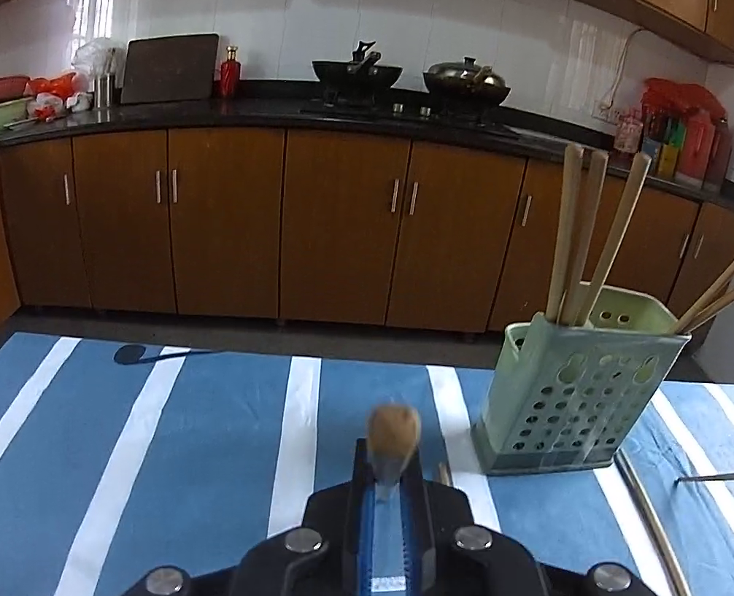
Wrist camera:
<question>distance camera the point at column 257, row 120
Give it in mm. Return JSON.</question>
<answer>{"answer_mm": 1288}</answer>
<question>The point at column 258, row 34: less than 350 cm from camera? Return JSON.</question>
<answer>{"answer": true}</answer>
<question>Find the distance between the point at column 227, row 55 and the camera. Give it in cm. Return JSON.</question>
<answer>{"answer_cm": 168.1}</answer>
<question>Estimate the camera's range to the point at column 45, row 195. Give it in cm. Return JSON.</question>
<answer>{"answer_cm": 132.5}</answer>
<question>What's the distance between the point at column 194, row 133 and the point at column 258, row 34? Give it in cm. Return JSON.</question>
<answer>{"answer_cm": 71.2}</answer>
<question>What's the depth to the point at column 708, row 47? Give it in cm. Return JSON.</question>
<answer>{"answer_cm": 139.9}</answer>
